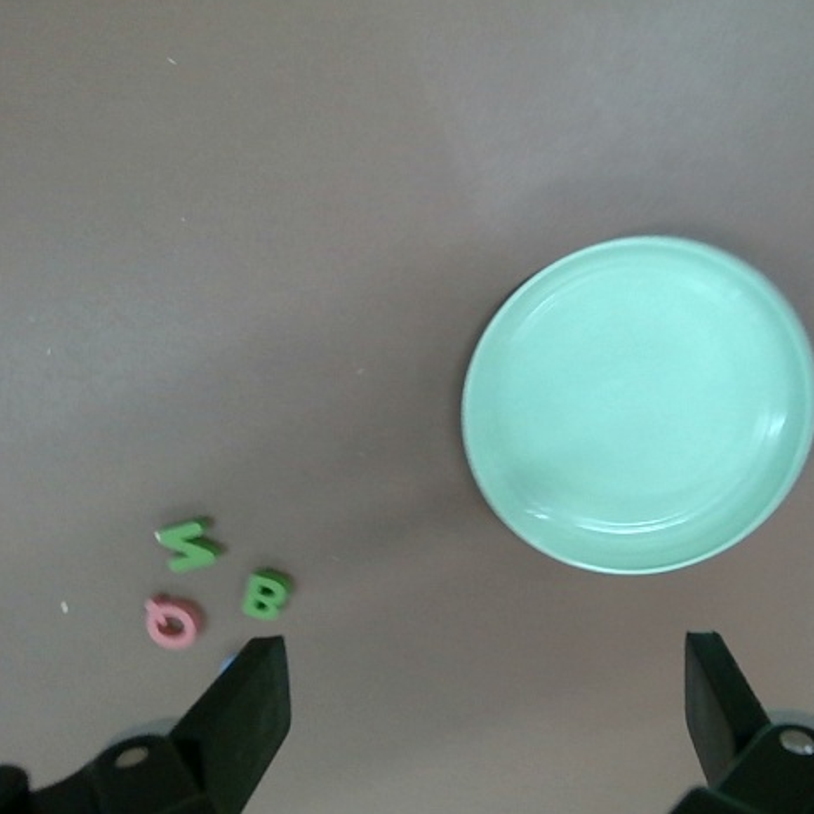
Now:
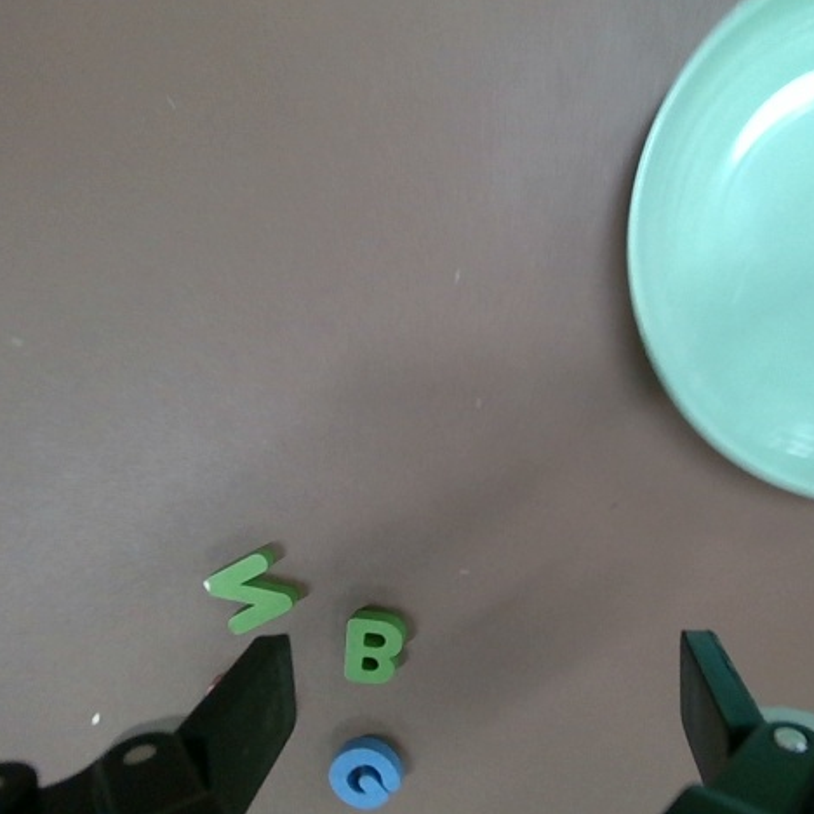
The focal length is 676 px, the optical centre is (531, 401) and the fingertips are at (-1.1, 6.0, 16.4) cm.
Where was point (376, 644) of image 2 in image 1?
[267, 594]
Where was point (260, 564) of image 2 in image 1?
[196, 529]
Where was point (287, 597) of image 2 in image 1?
[212, 554]
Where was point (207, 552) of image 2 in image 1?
[160, 513]
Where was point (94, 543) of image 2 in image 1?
[79, 495]
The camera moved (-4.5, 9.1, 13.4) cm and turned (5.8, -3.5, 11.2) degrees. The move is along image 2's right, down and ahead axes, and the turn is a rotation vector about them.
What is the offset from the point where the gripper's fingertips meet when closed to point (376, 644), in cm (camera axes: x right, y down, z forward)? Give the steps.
In image 1: (267, 594)
Lens distortion: small
Corrected for the turn = (267, 594) rotated by (-5.8, 3.5, -11.2) degrees = (354, 711)
Parallax in y = 711 - 644 = 67 px
Pixels from centre = 711 - 401 = 310 px
Depth = (focal length * move down - pixels from centre * move ahead) / parallax = (676 * 9.1 - 310 * 13.4) / 67 = (6151.6 - 4154) / 67 = 1997.6 / 67 = 29.8 cm
Right of the camera = (x - centre x) * depth / focal length = (376 - 531) * 29.8 / 676 = -6.8 cm
Down from the camera = (y - centre y) * depth / focal length = (644 - 401) * 29.8 / 676 = 10.7 cm
Offset = (right, down, depth) - fingertips = (-6.8, 10.7, 29.8) - (-1.1, 6.0, 16.4) = (-5.7, 4.7, 13.4) cm
If I closed now, would that point be between the fingertips? no
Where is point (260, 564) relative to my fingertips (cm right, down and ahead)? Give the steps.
In image 1: (196, 529)
Lens distortion: small
Corrected for the turn = (196, 529) rotated by (-5.8, 3.5, -11.2) degrees = (274, 656)
Parallax in y = 656 - 564 = 92 px
Pixels from centre = 656 - 401 = 255 px
Depth = (focal length * move down - pixels from centre * move ahead) / parallax = (676 * 9.1 - 255 * 13.4) / 92 = (6151.6 - 3417) / 92 = 2734.6 / 92 = 29.7 cm
Right of the camera = (x - centre x) * depth / focal length = (260 - 531) * 29.7 / 676 = -11.9 cm
Down from the camera = (y - centre y) * depth / focal length = (564 - 401) * 29.7 / 676 = 7.2 cm
Offset = (right, down, depth) - fingertips = (-11.9, 7.2, 29.7) - (-1.1, 6.0, 16.4) = (-10.8, 1.2, 13.3) cm
If I closed now, would that point be between the fingertips? no
